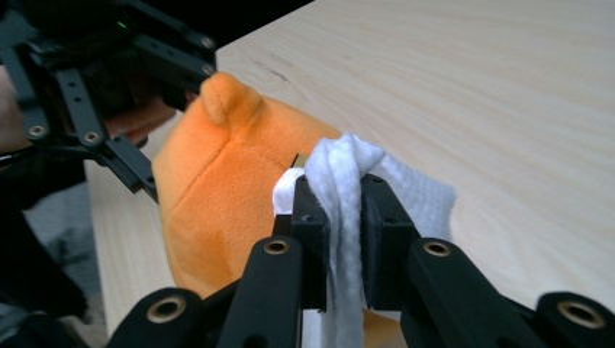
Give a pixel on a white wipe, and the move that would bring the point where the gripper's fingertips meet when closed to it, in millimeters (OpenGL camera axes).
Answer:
(345,167), offset (2, 8, 24)

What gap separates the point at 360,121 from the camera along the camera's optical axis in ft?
1.026

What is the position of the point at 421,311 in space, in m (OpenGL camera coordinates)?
(0.023, -0.027, -0.063)

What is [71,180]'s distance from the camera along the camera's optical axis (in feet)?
4.295

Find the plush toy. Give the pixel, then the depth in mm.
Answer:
[209, 196], 132 mm

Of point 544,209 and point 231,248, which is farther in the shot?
point 544,209

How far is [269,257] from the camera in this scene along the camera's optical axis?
64 mm

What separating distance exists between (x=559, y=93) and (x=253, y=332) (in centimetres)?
33.4

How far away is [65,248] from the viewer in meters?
1.293

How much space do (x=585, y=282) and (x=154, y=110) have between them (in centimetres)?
27.9

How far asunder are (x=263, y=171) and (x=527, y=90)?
277mm

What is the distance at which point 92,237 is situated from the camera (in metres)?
1.301

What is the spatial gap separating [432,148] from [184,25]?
206 mm

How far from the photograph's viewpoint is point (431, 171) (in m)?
0.248

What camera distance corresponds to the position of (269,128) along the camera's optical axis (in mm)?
145

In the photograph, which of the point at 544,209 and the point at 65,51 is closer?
the point at 65,51

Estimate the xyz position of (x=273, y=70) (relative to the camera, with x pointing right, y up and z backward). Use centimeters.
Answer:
(-4.6, 14.2, -43.3)

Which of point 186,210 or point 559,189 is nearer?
point 186,210

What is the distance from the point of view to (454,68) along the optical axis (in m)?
0.334
